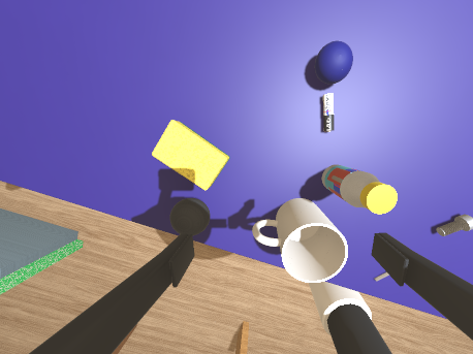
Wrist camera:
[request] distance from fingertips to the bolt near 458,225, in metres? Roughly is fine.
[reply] 0.37 m
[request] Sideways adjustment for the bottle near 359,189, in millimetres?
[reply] right: 91 mm
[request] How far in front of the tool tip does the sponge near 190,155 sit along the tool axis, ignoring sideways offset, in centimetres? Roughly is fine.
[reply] 18 cm
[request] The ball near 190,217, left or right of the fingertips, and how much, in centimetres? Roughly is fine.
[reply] left: 11 cm
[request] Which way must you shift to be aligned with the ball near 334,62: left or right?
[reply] right
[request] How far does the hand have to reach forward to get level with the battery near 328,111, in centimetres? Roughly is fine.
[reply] 20 cm
